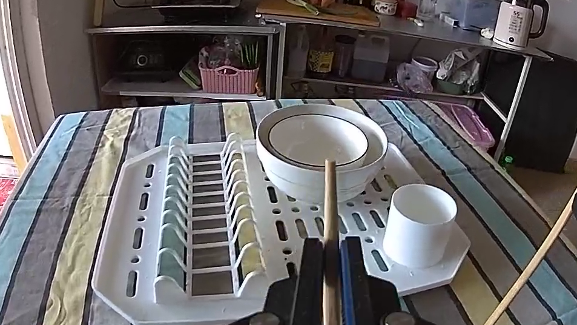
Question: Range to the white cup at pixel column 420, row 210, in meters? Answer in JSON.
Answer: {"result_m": 0.380}

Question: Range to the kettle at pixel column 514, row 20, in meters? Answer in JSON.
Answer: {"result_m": 1.264}

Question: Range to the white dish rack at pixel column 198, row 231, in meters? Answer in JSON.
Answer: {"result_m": 0.377}

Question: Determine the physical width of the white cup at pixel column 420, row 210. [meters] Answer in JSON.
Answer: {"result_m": 0.065}

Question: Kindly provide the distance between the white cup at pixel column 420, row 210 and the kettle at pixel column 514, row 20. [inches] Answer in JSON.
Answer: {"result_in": 48.3}

